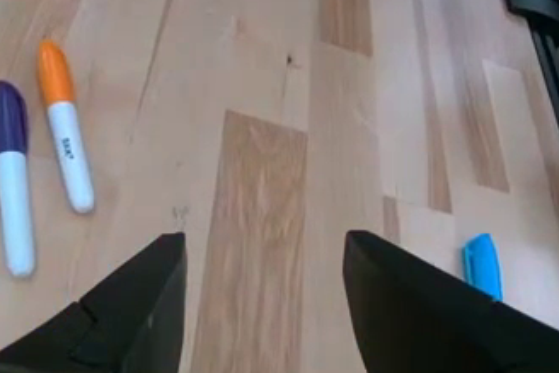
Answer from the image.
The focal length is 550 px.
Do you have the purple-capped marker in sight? yes
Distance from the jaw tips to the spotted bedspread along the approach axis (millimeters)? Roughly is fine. no spotted bedspread in this image
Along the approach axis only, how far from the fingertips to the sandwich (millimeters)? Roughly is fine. not in this picture
